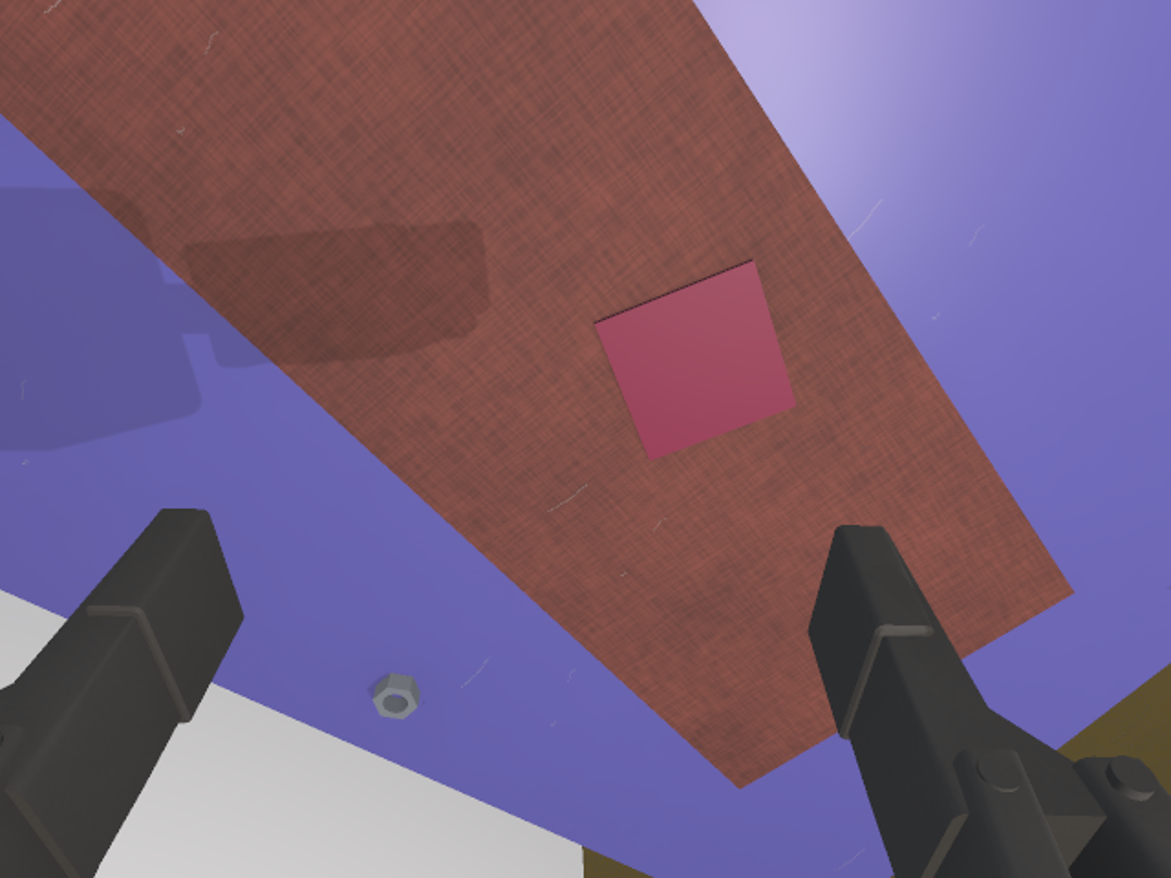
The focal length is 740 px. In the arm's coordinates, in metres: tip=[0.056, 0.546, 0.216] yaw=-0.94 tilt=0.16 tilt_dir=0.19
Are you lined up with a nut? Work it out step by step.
Nut: pixel (396, 703)
Where the gripper would land: (531, 298)
Error right in the image ≈ -0.069 m
Error up in the image ≈ -0.207 m
Image right, in the arm's axes = (cos(yaw), sin(yaw)) = (cos(-0.94), sin(-0.94)) = (0.590, -0.808)
Image up, in the arm's axes = (-sin(yaw), cos(yaw)) = (0.808, 0.590)
Move = error right × image right + error up × image up = -0.069 × (0.590, -0.808) + (-0.207) × (0.808, 0.590) = (-0.208, -0.066) m
Goal = tip + move = (0.056, 0.546) + (-0.208, -0.066) = (-0.152, 0.480) m
Distance to move = √((-0.208)² + (-0.066)²) = 0.218 m
Lined up (within 0.02 m)? 0.218 ≥ 0.02, so no
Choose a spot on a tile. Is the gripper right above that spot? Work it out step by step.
Tile: pixel (698, 361)
Where the gripper would land: (531, 298)
Error right in the image ≈ 0.068 m
Error up in the image ≈ -0.025 m
Image right, in the arm's axes = (cos(yaw), sin(yaw)) = (cos(-0.94), sin(-0.94)) = (0.590, -0.808)
Image up, in the arm's axes = (-sin(yaw), cos(yaw)) = (0.808, 0.590)
Move = error right × image right + error up × image up = 0.068 × (0.590, -0.808) + (-0.025) × (0.808, 0.590) = (0.020, -0.070) m
Goal = tip + move = (0.056, 0.546) + (0.020, -0.070) = (0.076, 0.476) m
Distance to move = √(0.020² + (-0.070)²) = 0.073 m
Lined up (within 0.02 m)? 0.073 ≥ 0.02, so no
